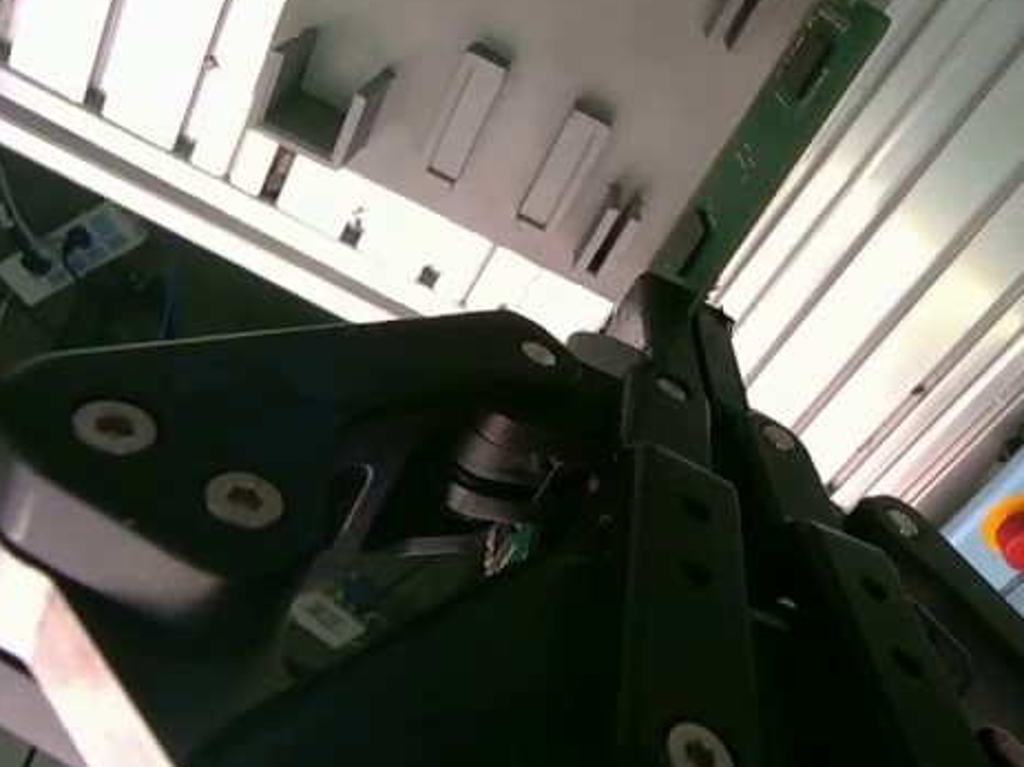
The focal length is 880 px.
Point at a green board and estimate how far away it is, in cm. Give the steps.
Pixel: (845, 27)
Edges: (677, 278), (861, 2)
Span in pixels = √((861 - 677)² + (278 - 2)²) = 332 px
Physical span ≈ 6.0 cm
Distance from the camera = focal length · physical span / span in pixels = 880 · 6.0 / 332 = 15.9 cm
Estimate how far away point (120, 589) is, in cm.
6.8
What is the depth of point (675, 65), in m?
0.354
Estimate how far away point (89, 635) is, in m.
0.067
